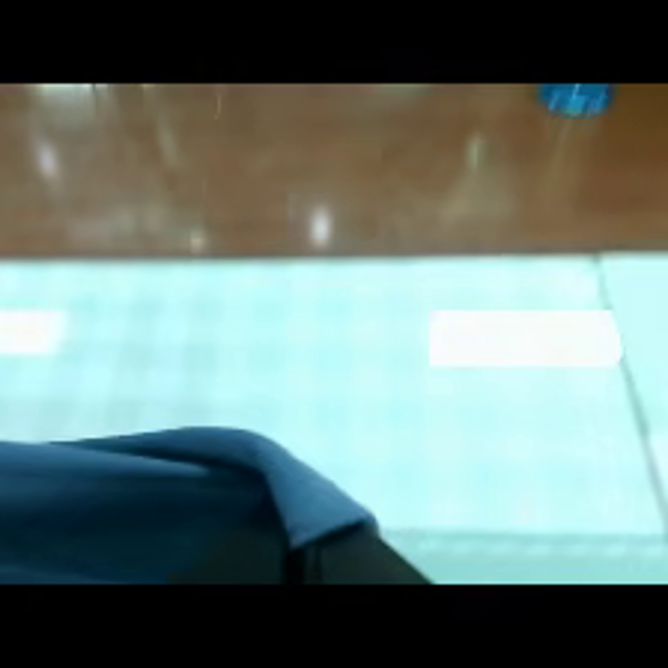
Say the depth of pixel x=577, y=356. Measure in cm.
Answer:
76.7 centimetres
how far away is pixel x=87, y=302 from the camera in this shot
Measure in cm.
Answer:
86.9 centimetres
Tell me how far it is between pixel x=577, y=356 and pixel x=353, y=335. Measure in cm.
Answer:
25.2 centimetres
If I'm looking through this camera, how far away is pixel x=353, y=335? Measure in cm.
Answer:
81.1 centimetres
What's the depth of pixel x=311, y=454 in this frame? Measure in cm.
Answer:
72.6 centimetres
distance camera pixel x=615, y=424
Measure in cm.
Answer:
71.6 centimetres
